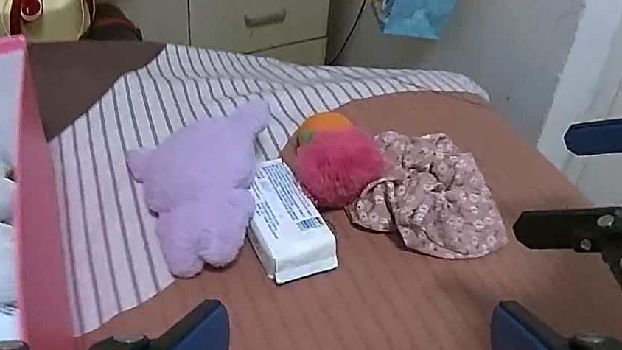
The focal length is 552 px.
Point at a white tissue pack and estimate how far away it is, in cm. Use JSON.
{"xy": [292, 220], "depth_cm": 32.4}
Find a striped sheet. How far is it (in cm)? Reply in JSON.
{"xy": [174, 110], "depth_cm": 40.9}
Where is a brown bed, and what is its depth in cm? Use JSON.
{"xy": [350, 317], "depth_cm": 30.1}
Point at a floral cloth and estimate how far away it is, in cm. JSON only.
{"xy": [432, 198], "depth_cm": 33.5}
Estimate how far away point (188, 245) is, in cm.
29.6
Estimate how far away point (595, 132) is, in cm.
26.5
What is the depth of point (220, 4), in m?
1.058
